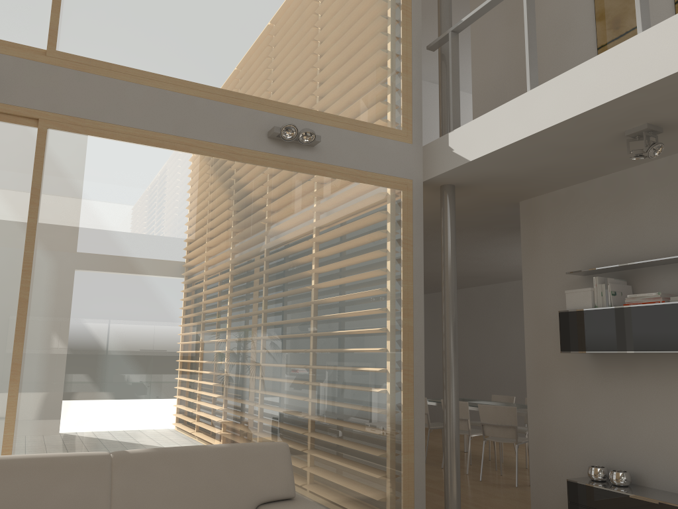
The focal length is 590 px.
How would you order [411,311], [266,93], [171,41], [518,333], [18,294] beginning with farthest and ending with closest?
[518,333]
[411,311]
[266,93]
[171,41]
[18,294]

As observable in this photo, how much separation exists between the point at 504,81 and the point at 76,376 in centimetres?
450

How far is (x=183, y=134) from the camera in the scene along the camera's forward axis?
3874 mm

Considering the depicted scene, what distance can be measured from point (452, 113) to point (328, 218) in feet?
4.27

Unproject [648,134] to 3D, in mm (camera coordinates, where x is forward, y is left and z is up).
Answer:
(3557, -1875, 728)

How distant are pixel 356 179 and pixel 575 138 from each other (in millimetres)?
1553

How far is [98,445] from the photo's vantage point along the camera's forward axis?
3371 mm

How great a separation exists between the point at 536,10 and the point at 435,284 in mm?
6474

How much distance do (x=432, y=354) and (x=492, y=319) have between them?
197 centimetres

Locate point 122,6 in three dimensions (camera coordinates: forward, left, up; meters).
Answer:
(3.81, 1.41, 1.60)

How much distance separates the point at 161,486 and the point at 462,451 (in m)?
6.60

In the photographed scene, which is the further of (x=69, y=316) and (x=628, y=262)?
(x=628, y=262)

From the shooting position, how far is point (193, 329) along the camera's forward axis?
3.72 metres

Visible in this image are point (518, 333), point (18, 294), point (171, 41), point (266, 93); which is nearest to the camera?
point (18, 294)

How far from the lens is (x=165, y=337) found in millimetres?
3632

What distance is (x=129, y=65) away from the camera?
3.78m

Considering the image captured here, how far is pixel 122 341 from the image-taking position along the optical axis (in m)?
3.51

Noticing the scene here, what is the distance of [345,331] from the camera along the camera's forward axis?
13.9ft

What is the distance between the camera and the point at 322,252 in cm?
423

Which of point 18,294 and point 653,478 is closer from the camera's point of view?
point 18,294

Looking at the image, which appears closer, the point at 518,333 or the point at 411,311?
the point at 411,311

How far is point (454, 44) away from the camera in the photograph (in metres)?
4.68

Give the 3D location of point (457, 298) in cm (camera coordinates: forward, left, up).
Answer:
(1184, -240, -89)
